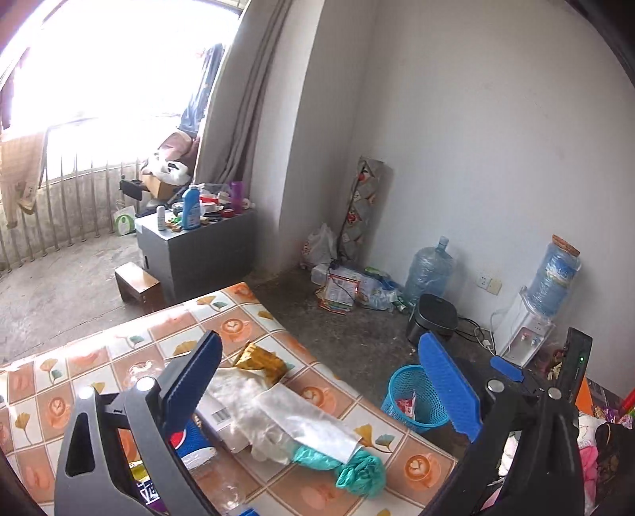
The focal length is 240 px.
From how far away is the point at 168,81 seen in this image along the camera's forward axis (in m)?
1.458

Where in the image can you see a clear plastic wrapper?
(286, 413)

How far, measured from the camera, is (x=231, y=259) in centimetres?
125.7

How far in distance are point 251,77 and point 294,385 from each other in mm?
1477

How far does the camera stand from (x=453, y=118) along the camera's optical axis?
111.8 centimetres

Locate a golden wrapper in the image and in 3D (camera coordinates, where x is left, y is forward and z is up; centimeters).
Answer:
(260,363), at (8.3, 33.0, -14.0)

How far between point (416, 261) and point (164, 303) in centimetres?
136.6

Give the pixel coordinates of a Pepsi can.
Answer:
[192, 442]

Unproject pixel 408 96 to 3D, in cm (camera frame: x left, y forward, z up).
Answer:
(-58.4, 121.2, 109.4)

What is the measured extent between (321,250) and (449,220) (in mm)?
837

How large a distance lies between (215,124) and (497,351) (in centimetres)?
211.9

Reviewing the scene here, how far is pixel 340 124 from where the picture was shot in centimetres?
136.5

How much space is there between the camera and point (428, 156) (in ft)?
4.246

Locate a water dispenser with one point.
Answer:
[528, 337]

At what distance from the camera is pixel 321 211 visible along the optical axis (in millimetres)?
1604

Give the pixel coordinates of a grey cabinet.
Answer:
[198,246]

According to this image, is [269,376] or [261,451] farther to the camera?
[269,376]

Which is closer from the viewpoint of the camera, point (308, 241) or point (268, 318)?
point (268, 318)

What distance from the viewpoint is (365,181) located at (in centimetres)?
141.8

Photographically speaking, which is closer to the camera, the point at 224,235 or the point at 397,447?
the point at 397,447

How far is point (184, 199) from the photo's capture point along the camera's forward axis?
87.5cm

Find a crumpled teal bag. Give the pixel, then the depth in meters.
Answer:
(357, 470), 0.203 meters

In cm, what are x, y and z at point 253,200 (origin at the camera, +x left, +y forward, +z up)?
(39.2, 140.5, 40.0)
